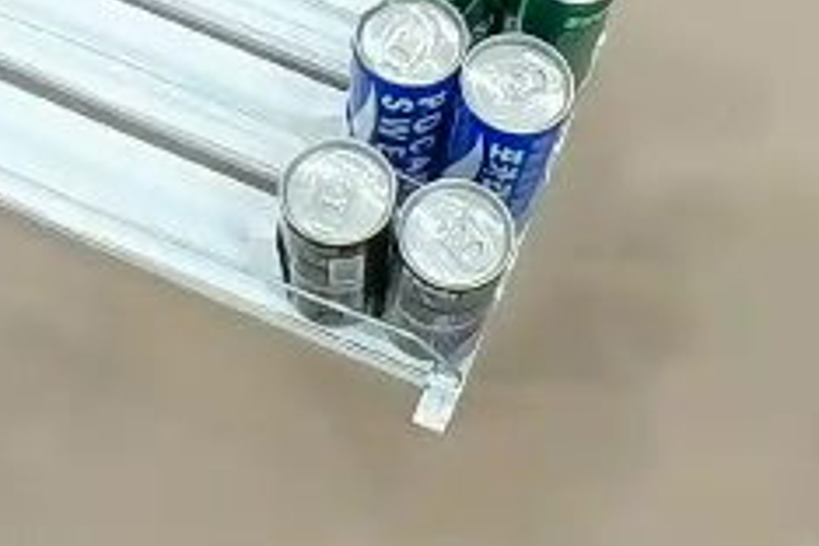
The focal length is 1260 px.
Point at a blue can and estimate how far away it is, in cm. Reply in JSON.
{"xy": [414, 40], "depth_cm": 56.6}
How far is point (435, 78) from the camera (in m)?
0.559
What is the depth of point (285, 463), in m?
0.621
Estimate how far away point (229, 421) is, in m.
0.627
